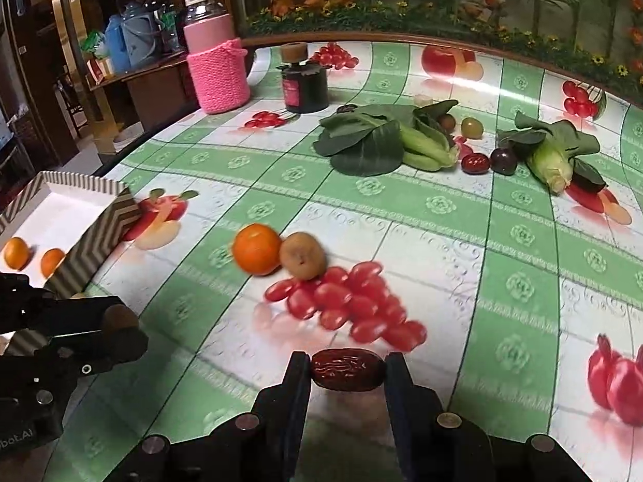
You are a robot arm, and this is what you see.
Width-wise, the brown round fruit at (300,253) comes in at 2.4cm.
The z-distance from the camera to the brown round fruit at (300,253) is 17.7cm.
